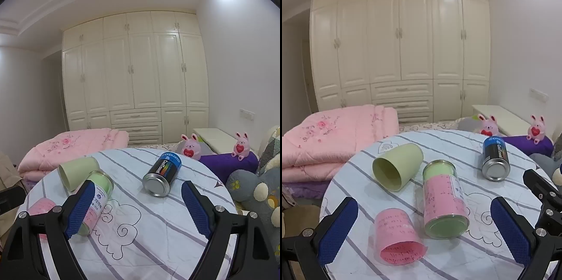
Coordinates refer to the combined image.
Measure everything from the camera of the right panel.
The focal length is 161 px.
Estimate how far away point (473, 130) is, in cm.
125.9
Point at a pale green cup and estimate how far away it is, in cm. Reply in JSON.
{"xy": [397, 167], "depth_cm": 29.2}
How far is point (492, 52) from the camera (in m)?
1.689
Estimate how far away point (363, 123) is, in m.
1.129
